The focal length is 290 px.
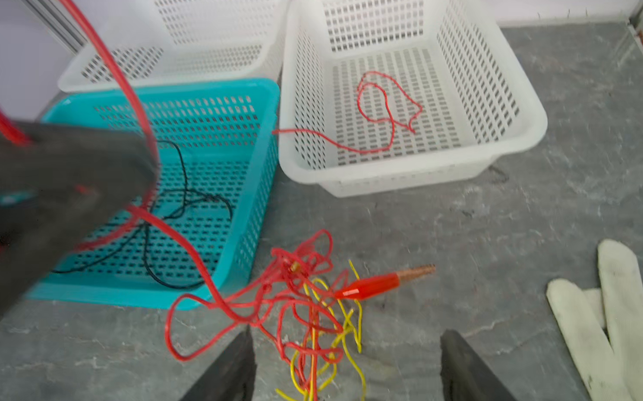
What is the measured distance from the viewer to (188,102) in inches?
16.17

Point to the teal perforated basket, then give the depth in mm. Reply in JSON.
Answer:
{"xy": [161, 90], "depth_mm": 409}

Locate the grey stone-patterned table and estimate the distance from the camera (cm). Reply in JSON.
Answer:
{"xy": [556, 225], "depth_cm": 30.3}

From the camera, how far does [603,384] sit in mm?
231

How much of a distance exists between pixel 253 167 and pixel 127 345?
24.8cm

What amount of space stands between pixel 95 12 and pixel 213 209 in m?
0.614

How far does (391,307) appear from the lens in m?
0.310

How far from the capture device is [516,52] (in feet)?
1.413

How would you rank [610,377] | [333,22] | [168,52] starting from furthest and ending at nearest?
1. [168,52]
2. [333,22]
3. [610,377]

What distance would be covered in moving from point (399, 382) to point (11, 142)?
1.001ft

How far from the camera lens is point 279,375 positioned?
1.011 feet

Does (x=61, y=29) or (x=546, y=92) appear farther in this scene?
(x=61, y=29)

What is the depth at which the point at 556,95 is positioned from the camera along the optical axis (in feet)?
1.241

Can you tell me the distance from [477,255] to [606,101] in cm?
28.9

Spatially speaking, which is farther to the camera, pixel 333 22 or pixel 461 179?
pixel 333 22

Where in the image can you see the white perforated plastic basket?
(412, 181)

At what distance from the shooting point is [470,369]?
0.245 feet

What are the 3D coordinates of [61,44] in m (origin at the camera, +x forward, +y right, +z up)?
(0.743, -0.624, 0.357)

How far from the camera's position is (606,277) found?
26.2 cm

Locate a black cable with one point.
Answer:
[186, 181]

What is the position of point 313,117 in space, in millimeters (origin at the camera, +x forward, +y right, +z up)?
(401, -8, 110)
